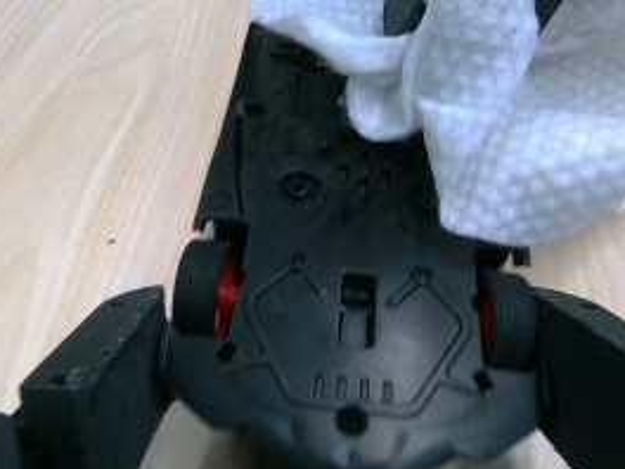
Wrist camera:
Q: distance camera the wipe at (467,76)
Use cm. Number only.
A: 9.4
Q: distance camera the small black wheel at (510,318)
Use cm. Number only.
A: 8.1
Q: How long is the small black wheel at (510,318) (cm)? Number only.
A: 1.5
